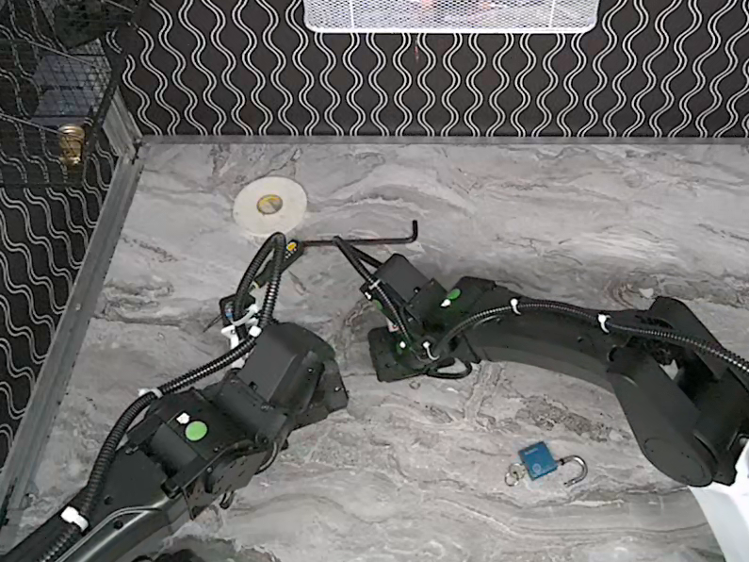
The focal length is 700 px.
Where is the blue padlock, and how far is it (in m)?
(538, 460), 0.874 m
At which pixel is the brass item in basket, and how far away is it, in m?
(72, 137), 0.827 m
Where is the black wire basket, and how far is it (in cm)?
(23, 89), 95.6 cm
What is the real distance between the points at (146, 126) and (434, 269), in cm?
59.1
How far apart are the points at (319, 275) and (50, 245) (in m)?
0.392
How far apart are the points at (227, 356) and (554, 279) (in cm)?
58.4
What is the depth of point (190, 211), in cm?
113.3
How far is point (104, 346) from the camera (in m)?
0.978
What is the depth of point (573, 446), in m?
0.895
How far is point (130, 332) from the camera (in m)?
0.998
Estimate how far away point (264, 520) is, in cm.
84.1
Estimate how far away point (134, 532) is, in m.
0.480
